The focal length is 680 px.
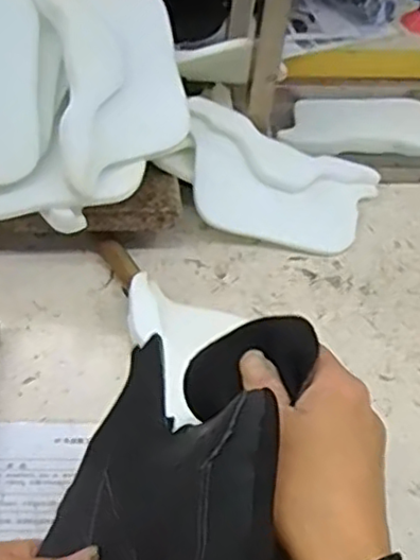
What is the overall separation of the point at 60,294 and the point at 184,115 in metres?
0.20

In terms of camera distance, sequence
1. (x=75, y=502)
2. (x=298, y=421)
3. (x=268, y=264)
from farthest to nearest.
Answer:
(x=268, y=264) → (x=75, y=502) → (x=298, y=421)

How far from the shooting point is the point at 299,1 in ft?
3.20

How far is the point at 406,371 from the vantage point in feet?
2.04

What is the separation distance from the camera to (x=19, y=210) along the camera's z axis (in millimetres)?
615

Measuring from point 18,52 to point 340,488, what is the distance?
1.647 ft

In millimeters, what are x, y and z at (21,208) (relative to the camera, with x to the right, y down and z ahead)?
(-172, -65, 614)

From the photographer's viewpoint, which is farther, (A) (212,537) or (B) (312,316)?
(B) (312,316)

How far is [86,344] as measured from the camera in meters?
0.61

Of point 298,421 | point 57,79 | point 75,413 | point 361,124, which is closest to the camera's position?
point 298,421

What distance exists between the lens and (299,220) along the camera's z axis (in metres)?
0.72

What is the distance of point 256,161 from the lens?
2.383ft

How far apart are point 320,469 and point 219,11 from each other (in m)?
0.72

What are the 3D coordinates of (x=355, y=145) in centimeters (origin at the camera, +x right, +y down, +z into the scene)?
(17.0, -15.7, 85.0)

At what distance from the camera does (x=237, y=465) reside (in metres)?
0.26

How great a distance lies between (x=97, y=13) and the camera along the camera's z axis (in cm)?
61.0

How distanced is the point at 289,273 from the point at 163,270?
4.93 inches

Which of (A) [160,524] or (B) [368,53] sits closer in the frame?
(A) [160,524]

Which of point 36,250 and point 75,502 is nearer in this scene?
point 75,502

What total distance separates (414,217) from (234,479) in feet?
1.87

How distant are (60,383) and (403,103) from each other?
1.942 feet

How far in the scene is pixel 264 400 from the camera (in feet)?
0.88

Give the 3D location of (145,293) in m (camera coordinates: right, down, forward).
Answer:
(-0.059, 0.013, 0.620)
